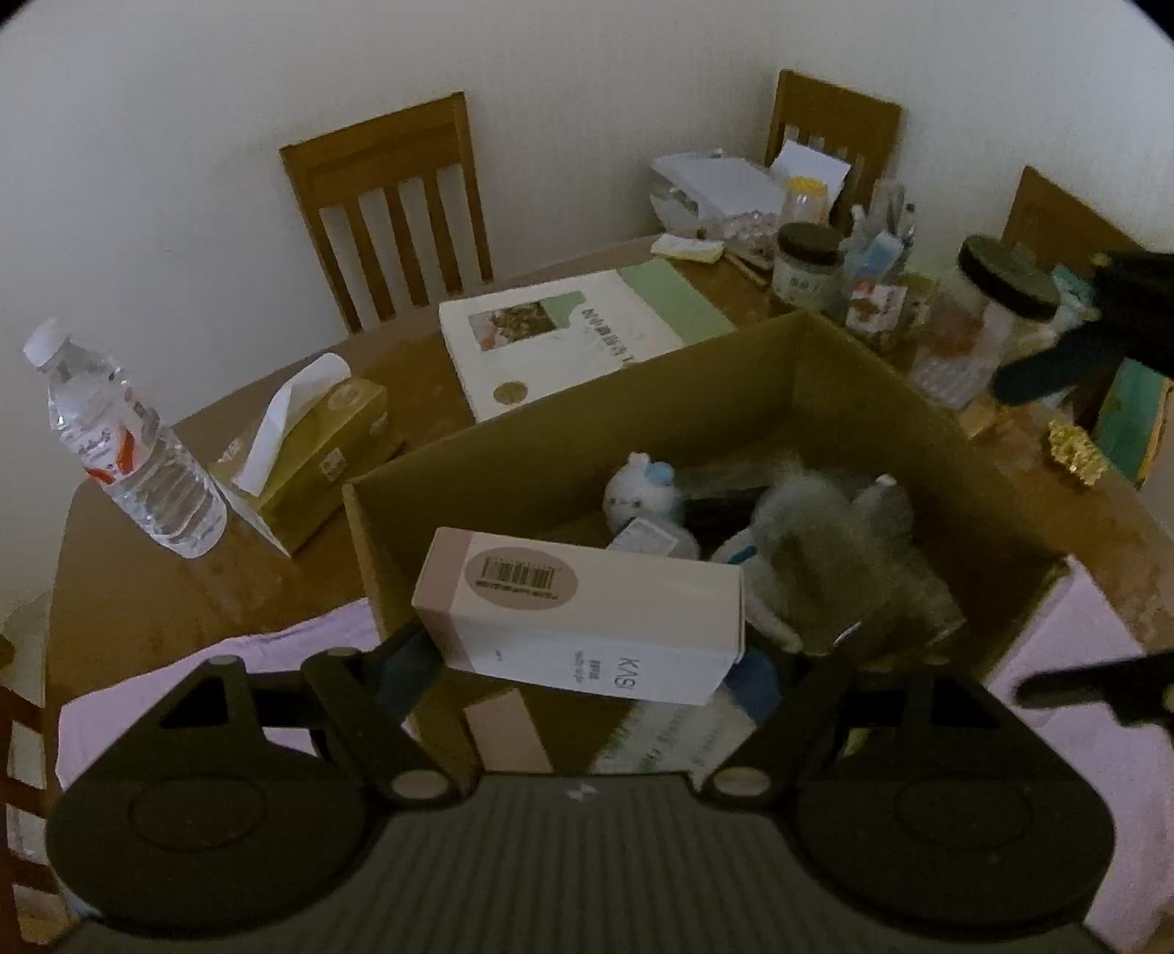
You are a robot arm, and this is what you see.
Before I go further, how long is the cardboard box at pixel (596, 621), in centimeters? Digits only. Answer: 7.9
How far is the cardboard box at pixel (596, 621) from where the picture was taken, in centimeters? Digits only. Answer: 12.3
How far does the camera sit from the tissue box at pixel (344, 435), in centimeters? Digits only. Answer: 35.2
